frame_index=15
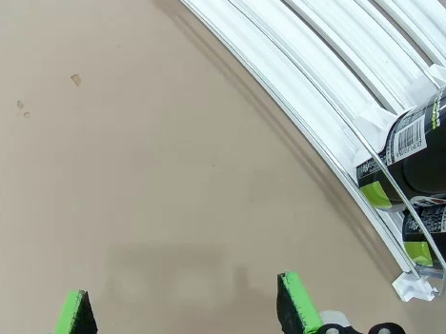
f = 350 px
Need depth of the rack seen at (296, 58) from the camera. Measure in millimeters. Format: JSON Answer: {"result_mm": 265}
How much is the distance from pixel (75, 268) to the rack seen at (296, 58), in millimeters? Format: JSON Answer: {"result_mm": 240}
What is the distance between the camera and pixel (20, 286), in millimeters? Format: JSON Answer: {"result_mm": 238}
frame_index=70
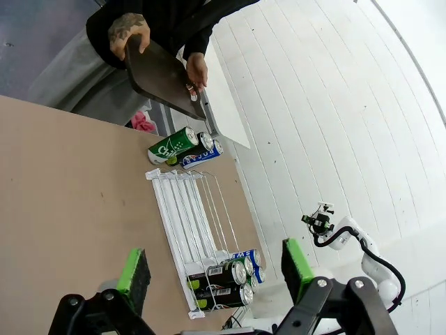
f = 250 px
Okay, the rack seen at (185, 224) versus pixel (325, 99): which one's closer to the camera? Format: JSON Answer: {"result": "rack seen at (185, 224)"}
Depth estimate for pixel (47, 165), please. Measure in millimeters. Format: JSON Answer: {"result_mm": 352}
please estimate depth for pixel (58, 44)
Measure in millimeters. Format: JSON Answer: {"result_mm": 1398}
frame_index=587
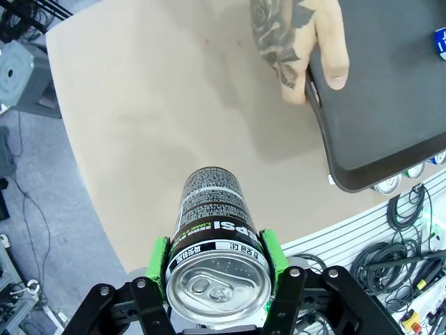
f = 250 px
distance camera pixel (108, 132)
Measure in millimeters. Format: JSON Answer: {"result_mm": 439}
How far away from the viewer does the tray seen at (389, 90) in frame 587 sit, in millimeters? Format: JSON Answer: {"result_mm": 272}
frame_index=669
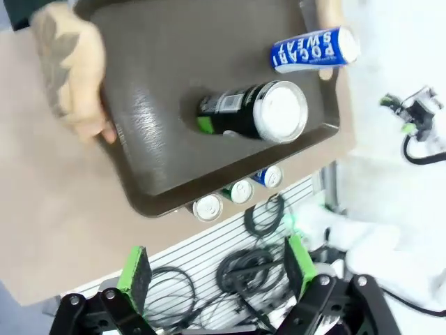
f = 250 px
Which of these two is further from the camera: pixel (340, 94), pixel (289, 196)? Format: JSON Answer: {"result": "pixel (289, 196)"}
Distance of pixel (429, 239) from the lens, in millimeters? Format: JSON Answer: {"result_mm": 761}
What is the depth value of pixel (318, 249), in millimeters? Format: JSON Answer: {"result_mm": 1081}
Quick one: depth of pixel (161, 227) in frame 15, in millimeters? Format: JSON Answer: {"result_mm": 247}
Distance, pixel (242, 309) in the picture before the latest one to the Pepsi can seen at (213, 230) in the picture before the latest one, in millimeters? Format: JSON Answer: {"result_mm": 44}
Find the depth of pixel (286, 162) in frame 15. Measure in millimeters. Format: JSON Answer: {"result_mm": 256}
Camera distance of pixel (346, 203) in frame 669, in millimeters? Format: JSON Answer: {"result_mm": 1097}
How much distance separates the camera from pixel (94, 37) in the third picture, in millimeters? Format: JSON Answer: {"result_mm": 398}
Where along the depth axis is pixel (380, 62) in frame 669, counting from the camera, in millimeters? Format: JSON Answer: {"result_mm": 737}
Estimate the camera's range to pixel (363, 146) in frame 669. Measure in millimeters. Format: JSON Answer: {"result_mm": 930}
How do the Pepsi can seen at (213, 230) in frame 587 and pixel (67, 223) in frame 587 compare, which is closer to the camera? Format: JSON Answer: {"result": "Pepsi can seen at (213, 230) in frame 587"}
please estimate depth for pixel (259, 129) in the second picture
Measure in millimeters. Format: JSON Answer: {"result_mm": 2193}
